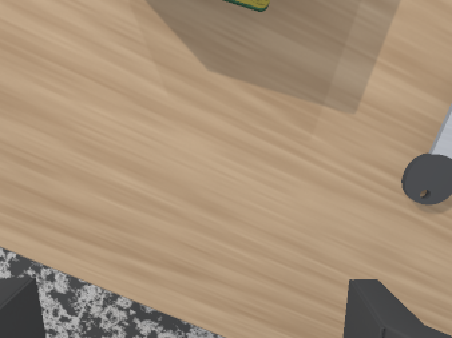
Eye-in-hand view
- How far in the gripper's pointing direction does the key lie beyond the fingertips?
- roughly 58 millimetres
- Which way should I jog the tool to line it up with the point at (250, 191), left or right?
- right
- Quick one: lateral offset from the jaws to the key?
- right 88 millimetres
